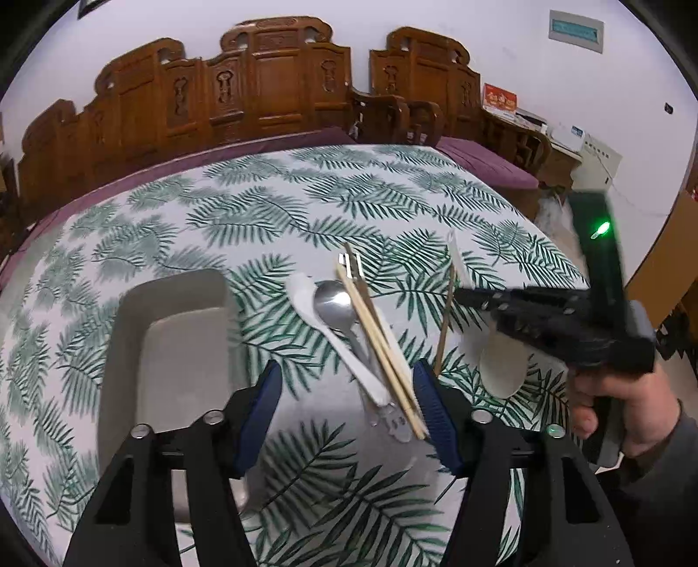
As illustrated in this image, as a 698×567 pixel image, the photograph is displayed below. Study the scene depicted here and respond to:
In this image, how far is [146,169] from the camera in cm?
87.8

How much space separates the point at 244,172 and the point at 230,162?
0.093 meters

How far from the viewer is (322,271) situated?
11.95 inches

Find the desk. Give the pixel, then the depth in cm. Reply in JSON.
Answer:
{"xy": [305, 196], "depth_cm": 42.2}

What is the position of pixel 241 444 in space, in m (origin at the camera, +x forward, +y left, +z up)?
(0.066, 0.031, -0.043)

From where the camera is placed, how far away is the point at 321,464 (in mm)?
170

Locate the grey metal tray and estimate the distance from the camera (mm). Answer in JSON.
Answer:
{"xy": [174, 349], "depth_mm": 220}

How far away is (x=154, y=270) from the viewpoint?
293 millimetres

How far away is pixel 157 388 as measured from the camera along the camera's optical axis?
0.190 metres

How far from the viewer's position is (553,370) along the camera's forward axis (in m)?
0.225

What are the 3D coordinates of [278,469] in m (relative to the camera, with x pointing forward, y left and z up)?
(0.165, 0.052, -0.128)

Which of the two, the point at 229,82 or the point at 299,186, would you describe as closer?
the point at 299,186

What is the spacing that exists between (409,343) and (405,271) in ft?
0.324

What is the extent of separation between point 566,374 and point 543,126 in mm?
1843

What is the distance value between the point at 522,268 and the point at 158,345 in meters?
0.472

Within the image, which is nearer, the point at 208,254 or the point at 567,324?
the point at 567,324

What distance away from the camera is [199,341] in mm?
228

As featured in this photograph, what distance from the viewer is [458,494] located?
6.00 inches

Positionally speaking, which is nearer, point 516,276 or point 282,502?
point 282,502
